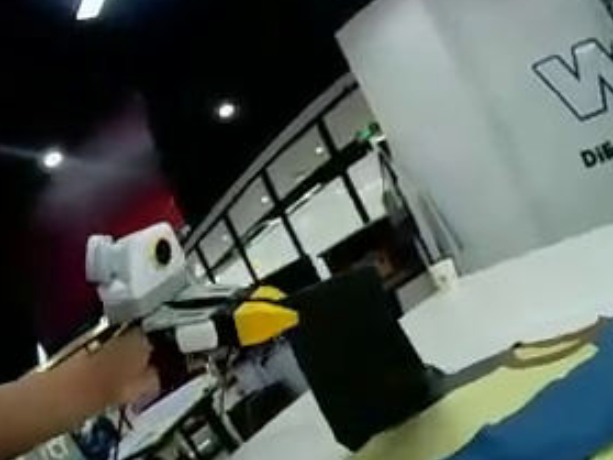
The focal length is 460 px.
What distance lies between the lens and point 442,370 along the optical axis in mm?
524

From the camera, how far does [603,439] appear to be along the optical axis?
0.236m

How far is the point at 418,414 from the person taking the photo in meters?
0.446

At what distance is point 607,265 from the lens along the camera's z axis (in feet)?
1.938

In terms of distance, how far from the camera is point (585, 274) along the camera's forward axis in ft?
1.977

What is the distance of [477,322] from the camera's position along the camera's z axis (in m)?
0.644

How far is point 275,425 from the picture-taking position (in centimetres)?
67.6

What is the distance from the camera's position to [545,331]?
477 millimetres

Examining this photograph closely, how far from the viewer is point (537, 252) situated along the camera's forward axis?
2.900 feet
